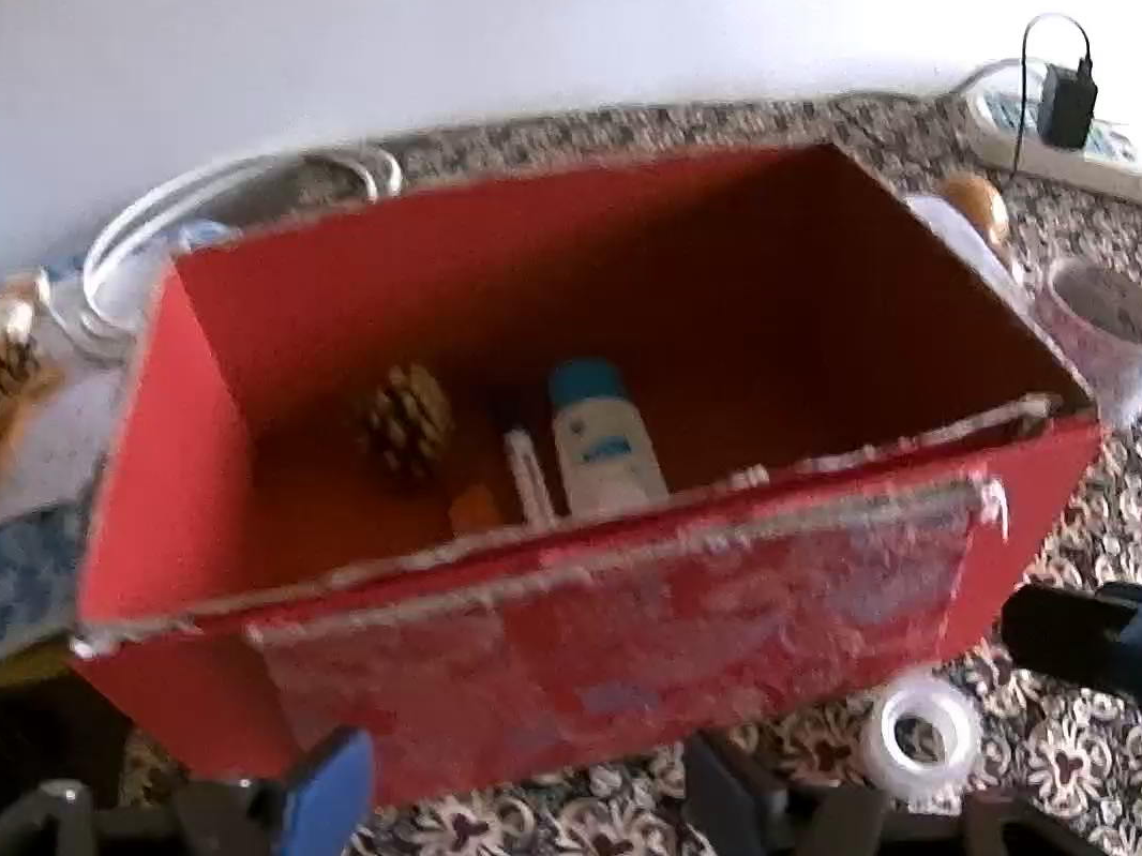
Q: I need to know which of the red box at [832, 360] and the white power strip at [1112, 167] is farther from the camera.
A: The white power strip
